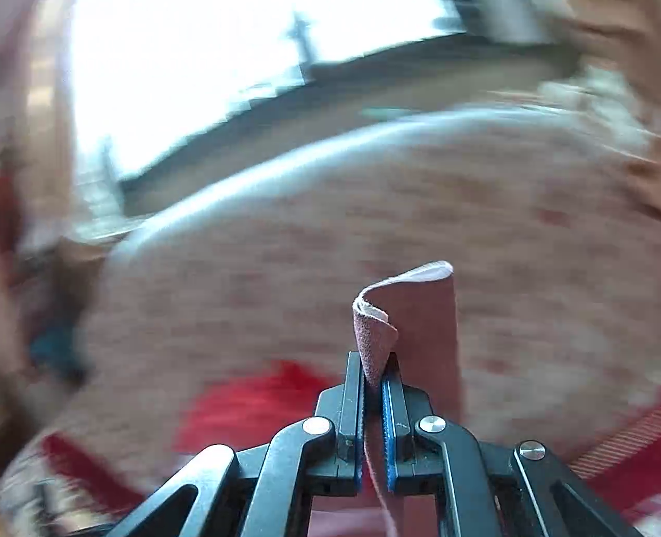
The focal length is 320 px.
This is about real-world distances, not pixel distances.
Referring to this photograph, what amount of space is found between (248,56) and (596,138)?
129.9 centimetres

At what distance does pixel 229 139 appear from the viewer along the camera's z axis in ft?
3.870

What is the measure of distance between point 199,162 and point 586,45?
1901mm

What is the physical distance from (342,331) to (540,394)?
1.031ft

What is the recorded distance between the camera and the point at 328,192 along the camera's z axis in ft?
1.659

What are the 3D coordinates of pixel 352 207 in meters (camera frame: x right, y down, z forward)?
(0.032, -0.095, 0.484)

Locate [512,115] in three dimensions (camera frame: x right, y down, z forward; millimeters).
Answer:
(299, -262, 425)

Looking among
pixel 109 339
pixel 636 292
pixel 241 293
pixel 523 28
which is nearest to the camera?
pixel 636 292

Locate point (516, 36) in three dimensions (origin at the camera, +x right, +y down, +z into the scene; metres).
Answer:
(0.778, -1.038, 0.938)

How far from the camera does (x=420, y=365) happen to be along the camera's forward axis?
0.372 ft

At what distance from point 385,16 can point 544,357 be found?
4.466ft

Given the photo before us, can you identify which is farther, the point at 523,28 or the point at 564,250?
the point at 523,28

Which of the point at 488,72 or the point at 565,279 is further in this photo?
the point at 488,72

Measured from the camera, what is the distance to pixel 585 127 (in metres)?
0.359

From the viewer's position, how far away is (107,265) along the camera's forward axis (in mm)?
768

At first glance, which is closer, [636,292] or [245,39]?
[636,292]

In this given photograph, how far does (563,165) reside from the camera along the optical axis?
0.366m

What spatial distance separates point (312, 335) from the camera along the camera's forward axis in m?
0.502

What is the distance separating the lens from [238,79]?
1149mm

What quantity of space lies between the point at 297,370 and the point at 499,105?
22.66 inches

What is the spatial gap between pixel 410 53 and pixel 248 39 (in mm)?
692

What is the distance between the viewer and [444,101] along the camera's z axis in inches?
42.68

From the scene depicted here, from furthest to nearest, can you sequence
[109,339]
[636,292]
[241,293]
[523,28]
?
1. [523,28]
2. [109,339]
3. [241,293]
4. [636,292]
